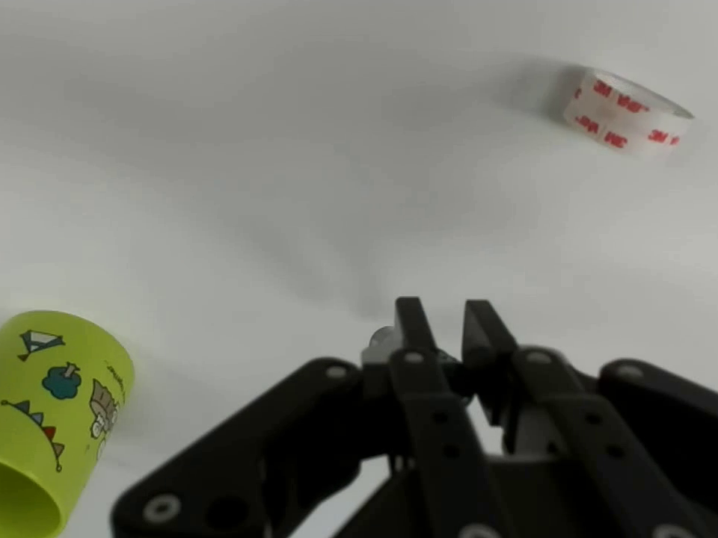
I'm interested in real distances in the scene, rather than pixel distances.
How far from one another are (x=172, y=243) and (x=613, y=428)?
243 mm

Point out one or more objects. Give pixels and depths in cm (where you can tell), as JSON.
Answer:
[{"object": "tube", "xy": [381, 337]}, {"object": "clear tape roll", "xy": [623, 117]}, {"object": "lime-green mug", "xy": [28, 397], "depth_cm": 26.4}]

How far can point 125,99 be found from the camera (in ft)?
0.80

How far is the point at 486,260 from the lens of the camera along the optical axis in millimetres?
289

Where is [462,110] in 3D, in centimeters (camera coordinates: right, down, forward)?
(4.5, -7.0, 24.2)

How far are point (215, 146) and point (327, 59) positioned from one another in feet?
0.22

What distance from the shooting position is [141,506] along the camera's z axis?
0.271 feet

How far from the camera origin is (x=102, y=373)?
0.31 m

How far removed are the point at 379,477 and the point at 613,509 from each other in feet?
1.13

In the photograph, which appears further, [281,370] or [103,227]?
[281,370]

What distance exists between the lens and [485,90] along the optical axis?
0.24 meters

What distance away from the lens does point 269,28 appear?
0.23 m

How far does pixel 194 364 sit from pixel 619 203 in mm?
257

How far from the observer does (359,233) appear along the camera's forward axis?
0.28 metres

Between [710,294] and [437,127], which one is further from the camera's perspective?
[710,294]

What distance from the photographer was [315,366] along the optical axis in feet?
0.40

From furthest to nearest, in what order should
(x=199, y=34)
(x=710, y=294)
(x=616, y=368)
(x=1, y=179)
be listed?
(x=710, y=294), (x=1, y=179), (x=199, y=34), (x=616, y=368)

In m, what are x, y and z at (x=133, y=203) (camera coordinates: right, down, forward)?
(-0.114, -0.033, 0.275)
